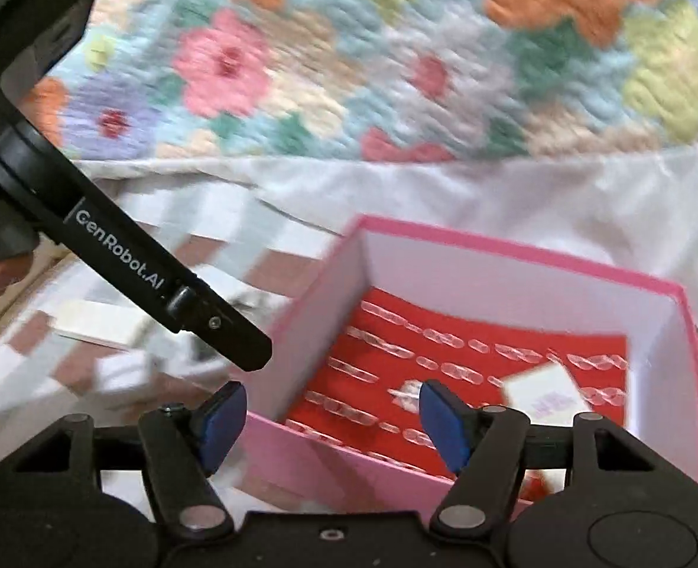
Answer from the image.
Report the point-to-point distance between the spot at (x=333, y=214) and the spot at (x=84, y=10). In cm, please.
39.1
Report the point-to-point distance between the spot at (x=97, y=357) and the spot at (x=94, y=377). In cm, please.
3.0
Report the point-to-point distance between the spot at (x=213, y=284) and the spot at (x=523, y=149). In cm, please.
35.1
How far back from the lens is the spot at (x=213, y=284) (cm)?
47.7
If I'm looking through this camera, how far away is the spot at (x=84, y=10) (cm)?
12.3
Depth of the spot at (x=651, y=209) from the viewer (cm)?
32.1
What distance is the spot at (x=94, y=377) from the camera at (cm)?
40.1
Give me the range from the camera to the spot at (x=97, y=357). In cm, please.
42.3
